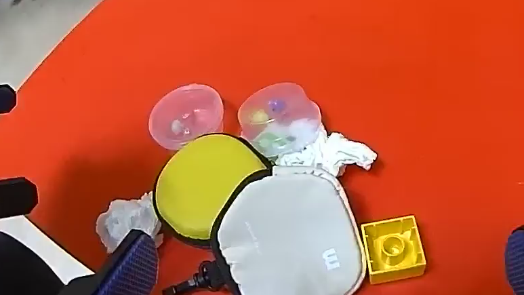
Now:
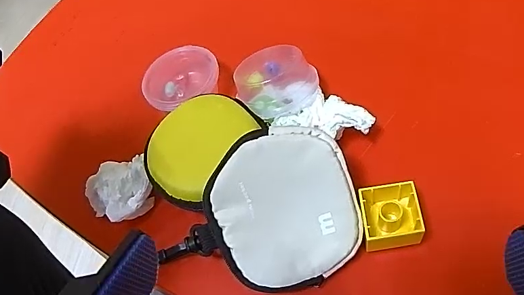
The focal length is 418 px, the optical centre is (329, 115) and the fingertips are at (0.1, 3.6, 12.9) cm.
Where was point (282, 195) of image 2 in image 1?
[287, 232]
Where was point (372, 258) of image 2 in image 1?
[375, 290]
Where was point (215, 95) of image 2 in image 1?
[220, 134]
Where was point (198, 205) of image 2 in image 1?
[206, 242]
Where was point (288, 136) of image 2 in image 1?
[291, 176]
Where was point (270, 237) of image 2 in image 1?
[277, 273]
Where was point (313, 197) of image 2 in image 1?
[317, 233]
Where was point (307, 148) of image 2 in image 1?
[310, 186]
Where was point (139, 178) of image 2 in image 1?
[148, 215]
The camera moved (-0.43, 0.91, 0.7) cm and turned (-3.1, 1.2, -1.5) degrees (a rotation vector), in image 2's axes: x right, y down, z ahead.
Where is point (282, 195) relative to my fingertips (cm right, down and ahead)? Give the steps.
In image 1: (287, 232)
Lens distortion: too large to triangulate
Depth by eye: about 21.4 cm
Right of the camera = (x - centre x) * depth / focal length = (282 - 329) * 21.4 / 418 = -2.4 cm
Down from the camera = (y - centre y) * depth / focal length = (195 - 115) * 21.4 / 418 = 4.1 cm
Offset = (right, down, depth) - fingertips = (-2.4, 4.1, 21.4) - (0.1, 3.6, 12.9) = (-2.5, 0.5, 8.5) cm
Between the fingers? no
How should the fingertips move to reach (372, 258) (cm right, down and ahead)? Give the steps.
In image 1: (375, 290)
Lens distortion: too large to triangulate
Depth by eye: about 22.6 cm
Right of the camera: about 2.4 cm
Down from the camera: about 8.0 cm
Offset = (right, down, depth) - fingertips = (2.4, 8.0, 22.6) - (0.1, 3.6, 12.9) = (2.3, 4.4, 9.7) cm
Between the fingers? no
